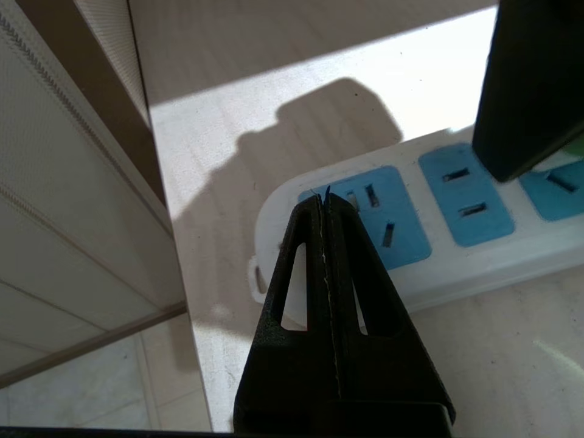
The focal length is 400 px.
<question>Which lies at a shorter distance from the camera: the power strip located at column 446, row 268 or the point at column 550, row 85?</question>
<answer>the point at column 550, row 85</answer>
